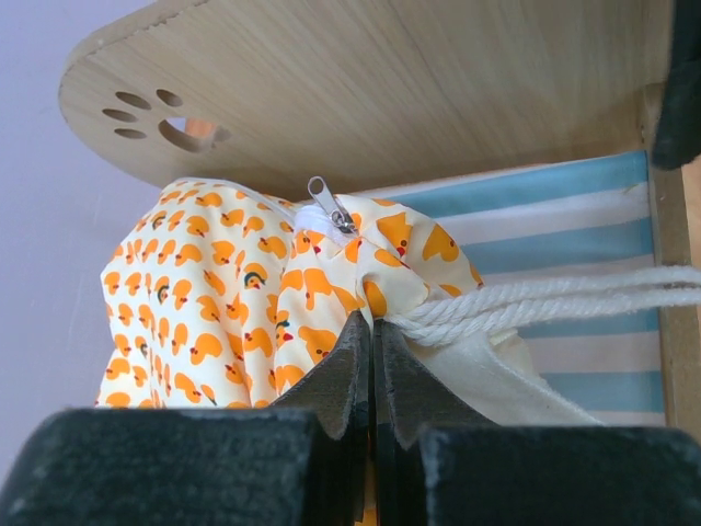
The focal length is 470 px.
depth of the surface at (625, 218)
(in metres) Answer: 0.244
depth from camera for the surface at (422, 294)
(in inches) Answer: 5.1
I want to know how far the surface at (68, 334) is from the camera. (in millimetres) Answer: 497
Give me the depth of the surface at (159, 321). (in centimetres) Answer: 28.4
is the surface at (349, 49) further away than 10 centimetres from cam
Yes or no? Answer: yes
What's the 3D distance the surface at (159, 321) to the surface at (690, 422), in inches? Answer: 10.8
